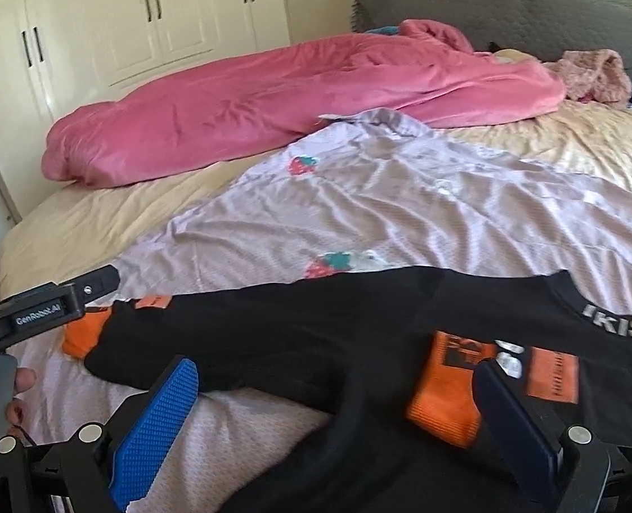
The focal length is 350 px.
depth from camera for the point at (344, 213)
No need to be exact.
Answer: 44cm.
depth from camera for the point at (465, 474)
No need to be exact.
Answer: 17cm.
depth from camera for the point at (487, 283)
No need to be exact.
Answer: 29cm.
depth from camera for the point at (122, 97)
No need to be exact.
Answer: 168cm.
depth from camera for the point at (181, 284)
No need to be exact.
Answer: 38cm.
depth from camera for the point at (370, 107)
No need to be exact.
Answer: 74cm.
